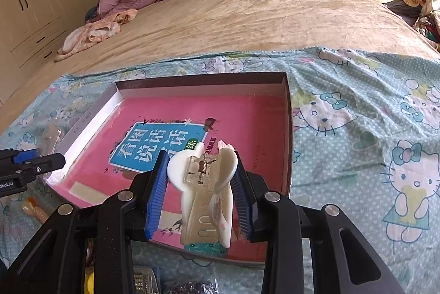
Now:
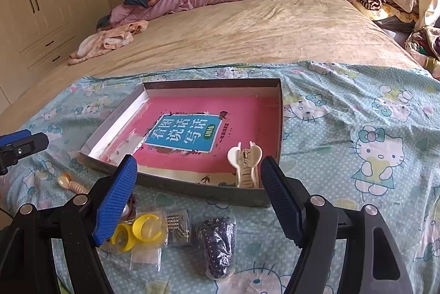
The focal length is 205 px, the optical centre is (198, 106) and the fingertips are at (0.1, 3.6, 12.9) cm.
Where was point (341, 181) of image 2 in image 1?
[369, 226]
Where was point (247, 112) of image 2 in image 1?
[241, 118]
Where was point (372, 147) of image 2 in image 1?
[407, 170]
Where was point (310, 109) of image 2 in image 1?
[327, 114]
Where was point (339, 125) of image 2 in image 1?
[367, 139]
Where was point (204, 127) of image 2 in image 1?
[182, 142]
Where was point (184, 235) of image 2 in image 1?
out of view
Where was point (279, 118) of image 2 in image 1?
[286, 129]
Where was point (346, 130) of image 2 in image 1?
[377, 147]
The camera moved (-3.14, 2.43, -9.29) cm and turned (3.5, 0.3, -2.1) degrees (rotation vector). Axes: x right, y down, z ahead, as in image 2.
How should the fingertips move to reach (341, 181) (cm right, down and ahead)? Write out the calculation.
In image 1: (369, 226)
Lens distortion: too large to triangulate
Depth by eye: about 19.2 cm
Right of the camera: about 17.4 cm
Down from the camera: about 9.1 cm
Offset = (right, down, depth) - fingertips = (17.4, 9.1, 19.2) - (0.1, 3.6, 12.9) = (17.3, 5.5, 6.3) cm
Would the fingertips close on that exact spot? no
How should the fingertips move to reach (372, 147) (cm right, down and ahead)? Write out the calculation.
In image 1: (407, 170)
Lens distortion: too large to triangulate
Depth by eye: about 20.8 cm
Right of the camera: about 24.7 cm
Down from the camera: about 5.8 cm
Offset = (right, down, depth) - fingertips = (24.7, 5.8, 20.8) - (0.1, 3.6, 12.9) = (24.6, 2.2, 7.9) cm
Would the fingertips close on that exact spot? no
